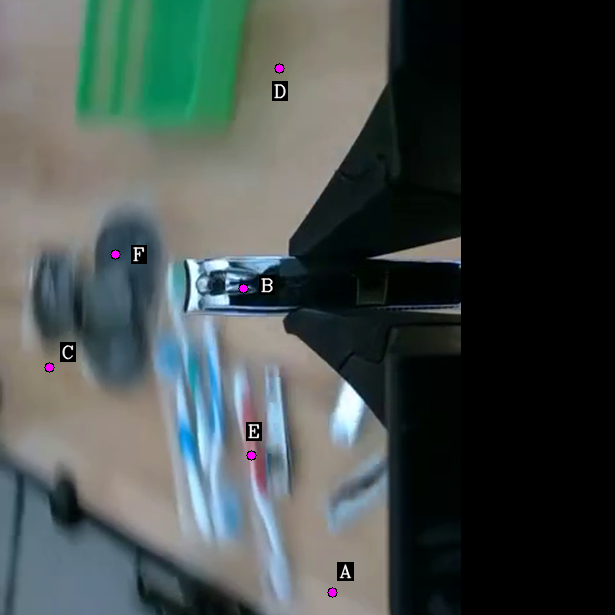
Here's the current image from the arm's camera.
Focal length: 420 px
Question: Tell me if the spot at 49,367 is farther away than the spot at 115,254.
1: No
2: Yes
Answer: 2: Yes

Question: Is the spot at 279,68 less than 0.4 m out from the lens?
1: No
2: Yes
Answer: 2: Yes

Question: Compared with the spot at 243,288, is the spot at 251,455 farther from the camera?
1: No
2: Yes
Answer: 2: Yes

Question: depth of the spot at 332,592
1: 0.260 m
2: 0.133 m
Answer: 1: 0.260 m

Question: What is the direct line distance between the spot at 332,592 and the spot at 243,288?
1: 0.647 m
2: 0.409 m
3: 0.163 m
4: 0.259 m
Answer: 4: 0.259 m

